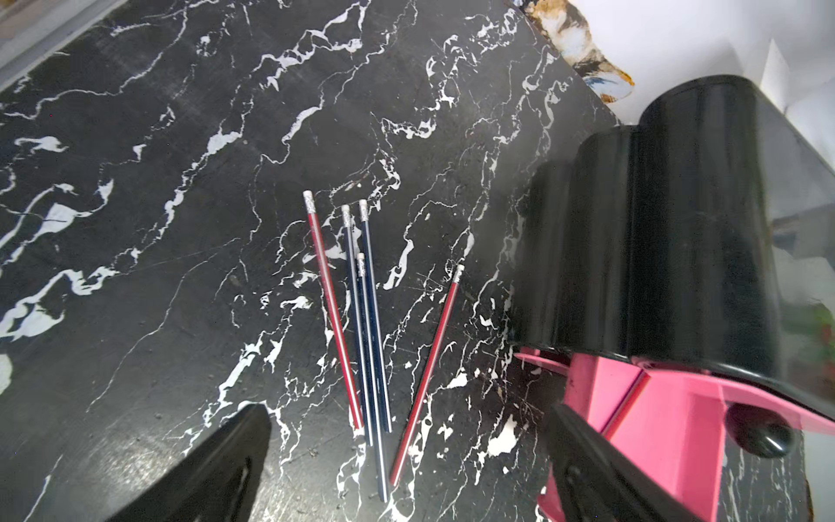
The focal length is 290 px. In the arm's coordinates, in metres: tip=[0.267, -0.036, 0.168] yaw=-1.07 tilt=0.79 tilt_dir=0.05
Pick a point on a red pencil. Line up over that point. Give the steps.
Red pencil: at (459, 270)
Where the gripper would land: (330, 364)
Offset right in the picture ≈ 0.121 m
Offset up in the picture ≈ 0.079 m
Picture right, in the arm's axes = (cos(yaw), sin(yaw)) = (cos(-1.07), sin(-1.07)) = (0.480, -0.877)
Picture up, in the arm's axes = (-sin(yaw), cos(yaw)) = (0.877, 0.480)
Move = offset right · picture right + offset up · picture up = 0.121 · (0.480, -0.877) + 0.079 · (0.877, 0.480) = (0.127, -0.068) m
Target = tip + move = (0.267, -0.036) + (0.127, -0.068) = (0.394, -0.104) m
Length of the move = √(0.127² + (-0.068)²) = 0.144 m
Lined up already (within 0.02 m)? 0.144 ≥ 0.02, so no
